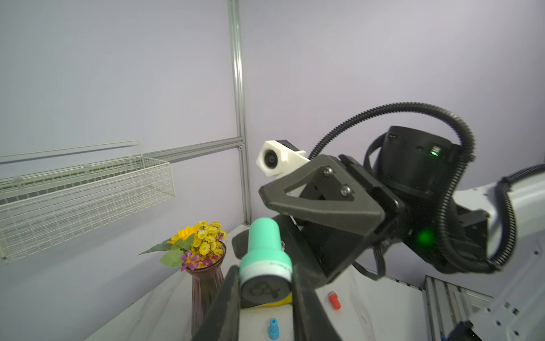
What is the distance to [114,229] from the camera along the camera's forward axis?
53.1cm

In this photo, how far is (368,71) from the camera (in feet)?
1.887

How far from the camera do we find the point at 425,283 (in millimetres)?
604

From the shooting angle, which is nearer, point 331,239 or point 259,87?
point 331,239

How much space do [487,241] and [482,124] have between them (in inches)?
17.95

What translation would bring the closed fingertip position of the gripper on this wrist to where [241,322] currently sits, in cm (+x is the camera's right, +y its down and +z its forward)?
(-7.1, 32.7, 40.5)

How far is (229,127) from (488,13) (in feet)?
2.610

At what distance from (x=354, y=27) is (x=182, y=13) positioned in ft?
1.753

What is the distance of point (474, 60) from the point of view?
456 mm

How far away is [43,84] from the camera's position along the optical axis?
0.387 m

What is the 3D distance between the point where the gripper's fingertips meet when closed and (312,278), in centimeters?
7.4

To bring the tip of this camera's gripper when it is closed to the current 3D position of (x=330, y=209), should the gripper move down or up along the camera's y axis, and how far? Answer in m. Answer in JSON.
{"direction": "up", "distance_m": 0.026}

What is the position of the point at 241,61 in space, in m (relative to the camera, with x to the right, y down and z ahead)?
(-0.113, -0.423, 0.809)

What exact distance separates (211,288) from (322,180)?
1.314 feet

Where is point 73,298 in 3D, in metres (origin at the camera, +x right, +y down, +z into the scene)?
(-0.477, 0.299, 0.467)

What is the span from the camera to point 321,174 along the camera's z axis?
158 millimetres

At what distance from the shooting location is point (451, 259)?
7.12 inches

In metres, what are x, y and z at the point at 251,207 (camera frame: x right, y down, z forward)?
(-0.086, 0.192, 0.992)

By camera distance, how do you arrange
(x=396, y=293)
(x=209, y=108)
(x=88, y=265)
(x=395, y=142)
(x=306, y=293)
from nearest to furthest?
(x=306, y=293)
(x=395, y=142)
(x=88, y=265)
(x=396, y=293)
(x=209, y=108)

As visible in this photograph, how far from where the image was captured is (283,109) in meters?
0.760

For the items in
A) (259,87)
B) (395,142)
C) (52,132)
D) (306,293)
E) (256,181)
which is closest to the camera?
(306,293)

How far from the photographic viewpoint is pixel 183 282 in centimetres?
62.7

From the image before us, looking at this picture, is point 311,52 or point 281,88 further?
point 281,88

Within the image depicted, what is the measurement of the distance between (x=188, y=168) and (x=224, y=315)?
0.699m

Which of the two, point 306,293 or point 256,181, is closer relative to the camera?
point 306,293

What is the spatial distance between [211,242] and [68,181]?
342mm

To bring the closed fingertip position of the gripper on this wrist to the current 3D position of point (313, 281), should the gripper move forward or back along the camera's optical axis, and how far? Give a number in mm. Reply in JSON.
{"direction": "forward", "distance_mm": 57}
